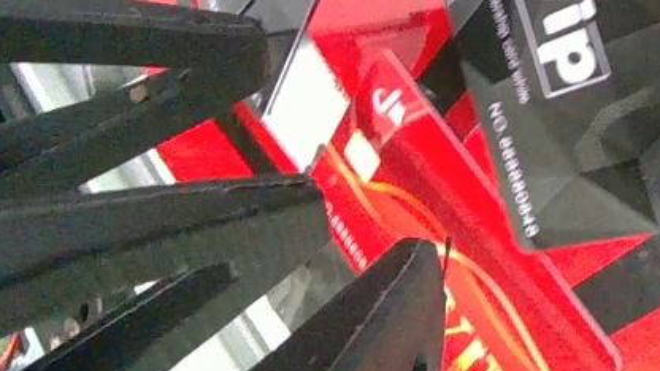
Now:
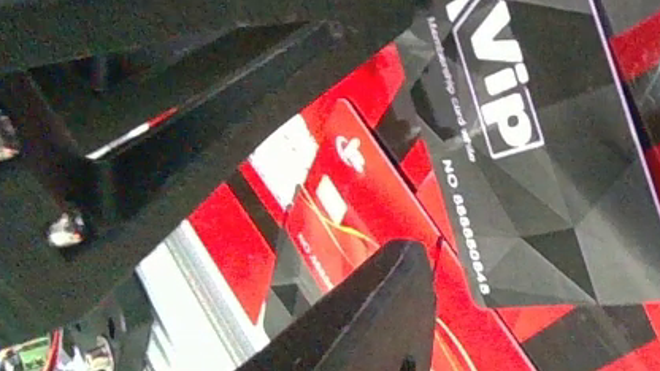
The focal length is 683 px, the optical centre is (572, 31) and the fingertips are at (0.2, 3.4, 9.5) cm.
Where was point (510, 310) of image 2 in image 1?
[561, 250]
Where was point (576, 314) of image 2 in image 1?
[635, 245]
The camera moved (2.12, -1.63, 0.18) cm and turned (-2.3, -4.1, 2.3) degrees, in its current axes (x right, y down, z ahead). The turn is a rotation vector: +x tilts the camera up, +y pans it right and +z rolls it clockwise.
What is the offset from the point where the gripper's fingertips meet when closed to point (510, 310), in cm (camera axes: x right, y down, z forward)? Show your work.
Match in image 1: (561, 250)
Lens distortion: small
Without the rotation = (561, 250) rotated by (2.3, 4.1, -2.3) degrees = (618, 220)
Disparity in x = 618 - 510 = 108 px
Pixels from centre = 618 - 572 = 46 px
Depth = (focal length * move right - pixels from centre * move ahead) / disparity = (683 * 2.12 - 46 * 0.18) / 108 = (1447.96 - 8.28) / 108 = 1439.68 / 108 = 13.3 cm
Right of the camera = (x - centre x) * depth / focal length = (510 - 572) * 13.3 / 683 = -1.2 cm
Down from the camera = (y - centre y) * depth / focal length = (310 - 31) * 13.3 / 683 = 5.4 cm
From the fingertips = (right, down, depth) - fingertips = (-1.2, 5.4, 13.3) - (0.2, 3.4, 9.5) = (-1.4, 2.0, 3.8) cm
Between the fingers? no
